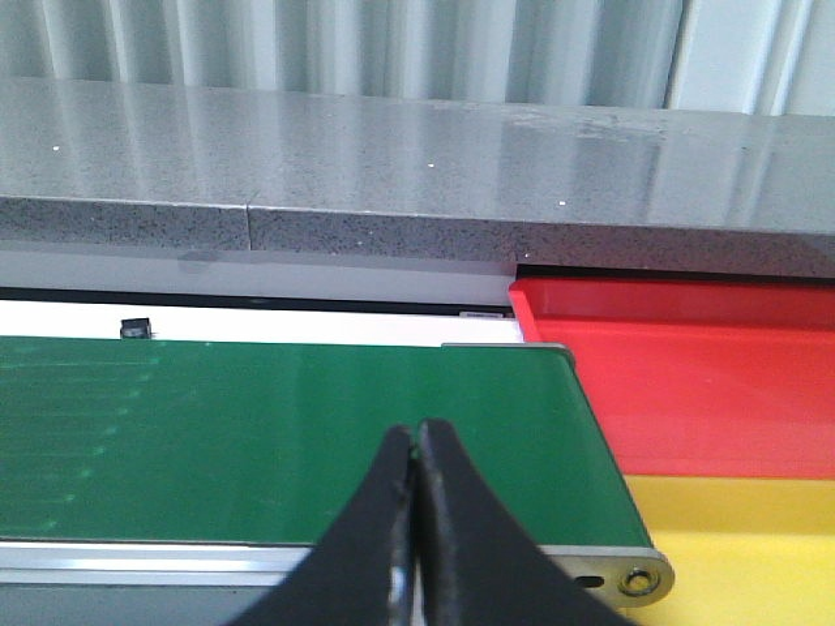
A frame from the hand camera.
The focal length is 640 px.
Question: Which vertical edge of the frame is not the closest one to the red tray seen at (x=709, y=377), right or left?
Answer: left

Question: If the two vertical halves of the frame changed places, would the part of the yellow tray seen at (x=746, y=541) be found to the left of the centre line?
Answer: yes

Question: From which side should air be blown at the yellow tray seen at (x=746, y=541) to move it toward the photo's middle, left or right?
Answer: right

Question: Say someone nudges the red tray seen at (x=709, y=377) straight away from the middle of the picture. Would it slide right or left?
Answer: right

